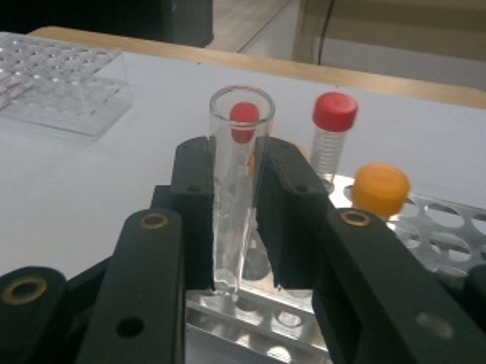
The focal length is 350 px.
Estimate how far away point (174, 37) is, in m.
1.747
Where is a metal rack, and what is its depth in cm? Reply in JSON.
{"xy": [480, 235], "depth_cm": 18.5}
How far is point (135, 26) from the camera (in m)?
1.558
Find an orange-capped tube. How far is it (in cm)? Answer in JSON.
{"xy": [380, 189], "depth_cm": 13.5}
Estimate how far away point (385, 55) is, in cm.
193.9
